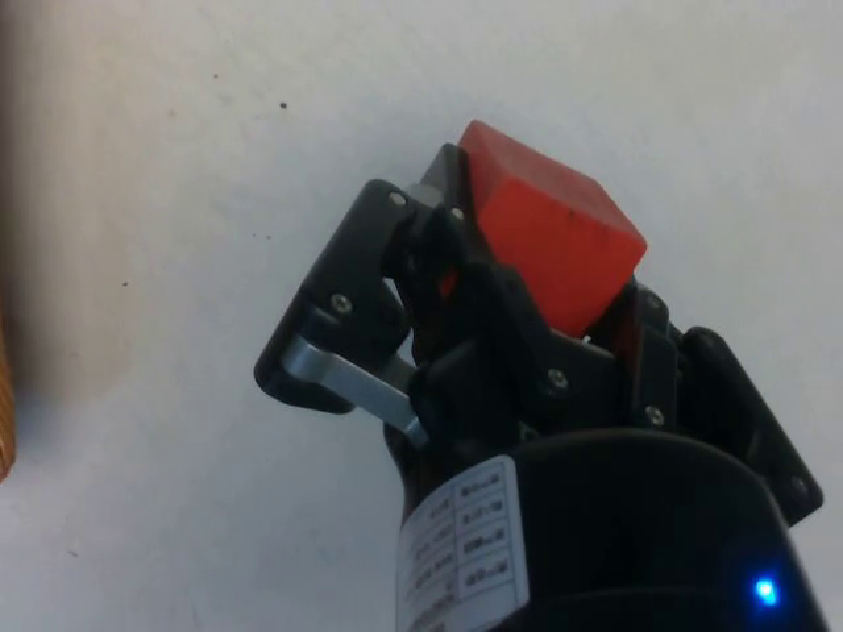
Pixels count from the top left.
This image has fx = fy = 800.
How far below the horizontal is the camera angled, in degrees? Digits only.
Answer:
61
